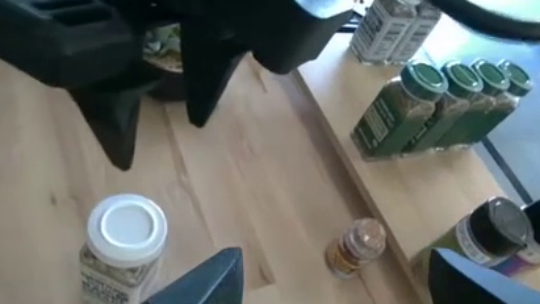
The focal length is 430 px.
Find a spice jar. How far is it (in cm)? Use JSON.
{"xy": [122, 249], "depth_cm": 24.1}
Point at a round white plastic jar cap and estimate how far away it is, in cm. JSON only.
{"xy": [128, 223], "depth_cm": 25.1}
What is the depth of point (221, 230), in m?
0.394
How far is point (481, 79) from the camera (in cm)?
42.0
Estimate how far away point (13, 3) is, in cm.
13.6
